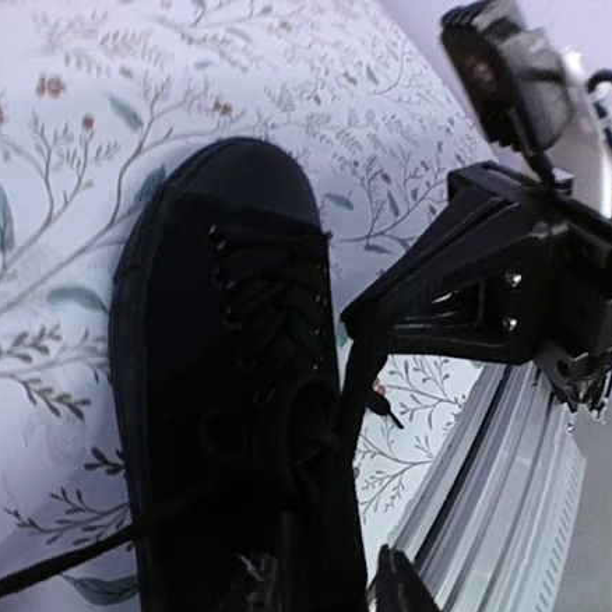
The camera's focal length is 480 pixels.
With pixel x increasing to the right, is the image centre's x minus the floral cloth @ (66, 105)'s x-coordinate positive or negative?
Positive.
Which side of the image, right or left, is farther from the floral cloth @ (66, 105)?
Right.
